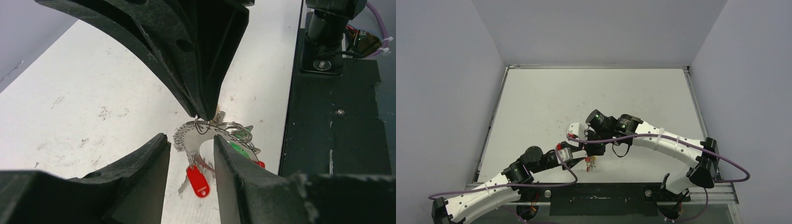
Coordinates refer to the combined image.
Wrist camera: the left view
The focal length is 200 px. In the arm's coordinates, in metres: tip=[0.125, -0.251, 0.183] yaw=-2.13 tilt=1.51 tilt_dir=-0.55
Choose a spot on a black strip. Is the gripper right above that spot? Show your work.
Black strip: pixel (336, 140)
Spot straight below the gripper: (190, 137)
Offset right in the image ≈ 0.189 m
Offset up in the image ≈ 0.073 m
Image right, in the arm's axes = (cos(yaw), sin(yaw)) = (cos(-2.13), sin(-2.13)) = (-0.531, -0.848)
Image up, in the arm's axes = (-sin(yaw), cos(yaw)) = (0.848, -0.531)
Move = offset right · image right + offset up · image up = 0.189 · (-0.531, -0.848) + 0.073 · (0.848, -0.531) = (-0.038, -0.199) m
New position = tip + move = (0.125, -0.251) + (-0.038, -0.199) = (0.087, -0.450) m
Length of the move = √((-0.038)² + (-0.199)²) = 0.203 m
Lined up (within 0.02 m)? 0.203 ≥ 0.02, so no
